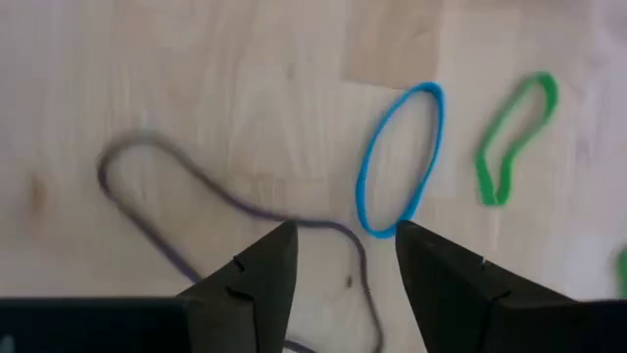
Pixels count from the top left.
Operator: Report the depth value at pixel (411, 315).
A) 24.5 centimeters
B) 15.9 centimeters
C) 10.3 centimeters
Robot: B)
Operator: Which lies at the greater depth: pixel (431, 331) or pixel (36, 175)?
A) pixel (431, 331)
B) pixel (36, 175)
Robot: B)
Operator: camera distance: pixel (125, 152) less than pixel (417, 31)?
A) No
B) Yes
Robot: B)
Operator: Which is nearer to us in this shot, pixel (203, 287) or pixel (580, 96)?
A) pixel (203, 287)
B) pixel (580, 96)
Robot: A)
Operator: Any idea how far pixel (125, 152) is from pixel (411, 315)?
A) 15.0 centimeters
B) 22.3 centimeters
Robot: A)
